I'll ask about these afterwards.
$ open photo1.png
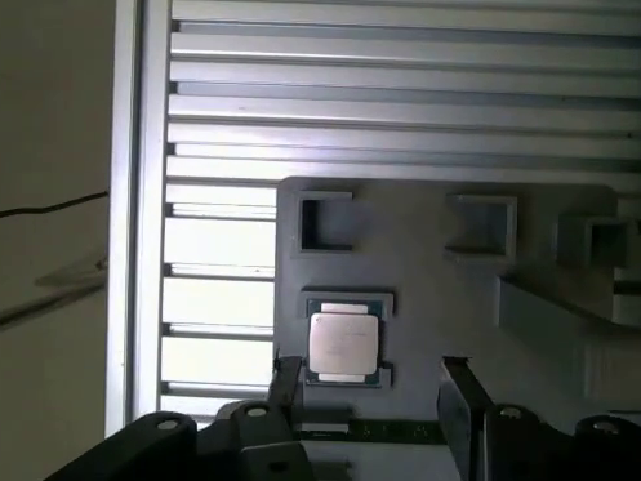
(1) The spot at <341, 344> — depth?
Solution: Approximately 316 millimeters.
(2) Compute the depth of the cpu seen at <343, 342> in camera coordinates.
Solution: The camera is 316 millimeters from the cpu seen at <343, 342>.
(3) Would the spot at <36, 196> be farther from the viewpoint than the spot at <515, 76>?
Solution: Yes
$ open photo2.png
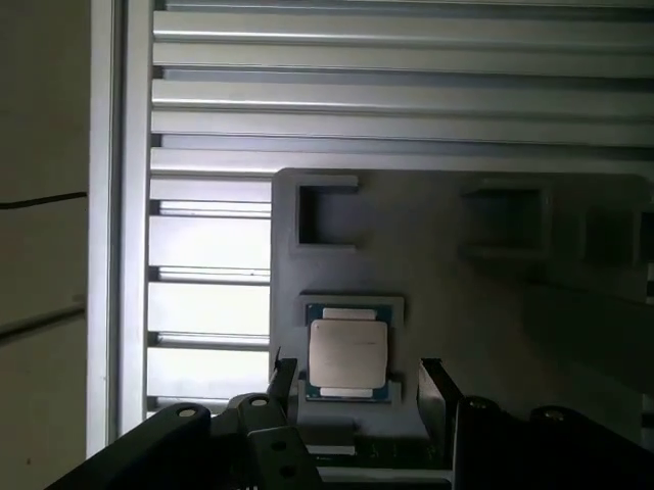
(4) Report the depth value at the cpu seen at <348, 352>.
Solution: Around 219 millimeters.
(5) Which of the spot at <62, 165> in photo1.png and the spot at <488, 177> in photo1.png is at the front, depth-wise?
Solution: The spot at <488, 177> in photo1.png is closest.
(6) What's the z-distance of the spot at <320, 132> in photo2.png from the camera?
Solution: 236 millimeters or so.
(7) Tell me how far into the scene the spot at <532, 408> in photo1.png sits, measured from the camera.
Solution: About 331 millimeters from the camera.
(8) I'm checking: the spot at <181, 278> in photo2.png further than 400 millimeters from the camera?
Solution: No
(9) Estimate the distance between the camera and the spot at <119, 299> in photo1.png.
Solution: Estimated at 339 millimeters.
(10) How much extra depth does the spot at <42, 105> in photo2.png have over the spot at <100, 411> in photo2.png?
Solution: 818 millimeters.
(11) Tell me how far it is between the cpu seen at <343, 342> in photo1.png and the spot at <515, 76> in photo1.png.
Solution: ~201 millimeters
